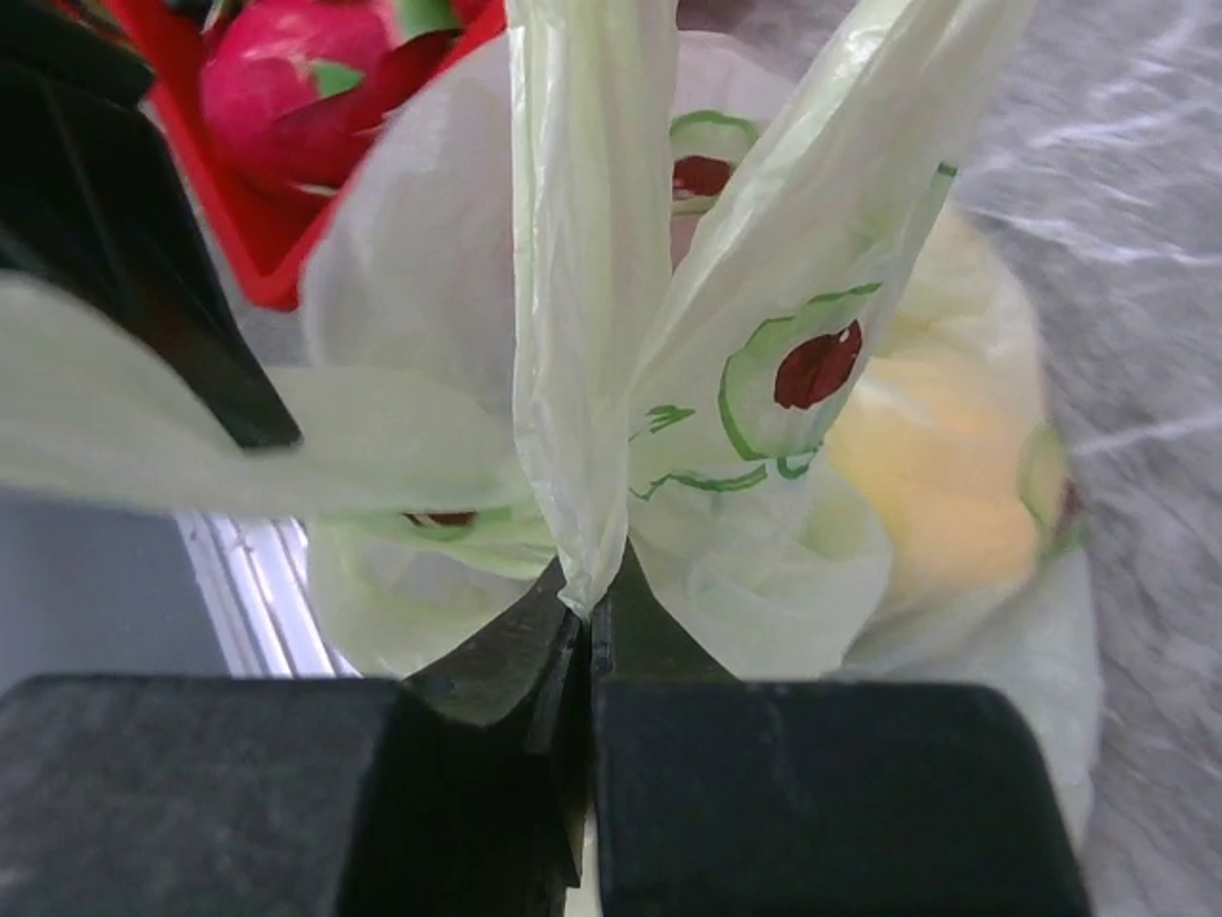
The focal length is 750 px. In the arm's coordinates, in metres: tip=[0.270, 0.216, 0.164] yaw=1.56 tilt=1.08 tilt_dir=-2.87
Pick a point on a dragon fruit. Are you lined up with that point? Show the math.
Dragon fruit: at (296, 86)
Going straight down, the gripper lands at: (661, 549)
Offset right in the image ≈ -0.180 m
Offset up in the image ≈ 0.192 m
Image right, in the arm's axes = (cos(yaw), sin(yaw)) = (cos(1.56), sin(1.56)) = (0.011, 1.000)
Image up, in the arm's axes = (-sin(yaw), cos(yaw)) = (-1.000, 0.011)
Move = offset right × image right + offset up × image up = -0.180 × (0.011, 1.000) + 0.192 × (-1.000, 0.011) = (-0.194, -0.178) m
Target = tip + move = (0.270, 0.216) + (-0.194, -0.178) = (0.076, 0.038) m
Distance to move = √((-0.194)² + (-0.178)²) = 0.263 m
Lined up (within 0.02 m)? 0.263 ≥ 0.02, so no
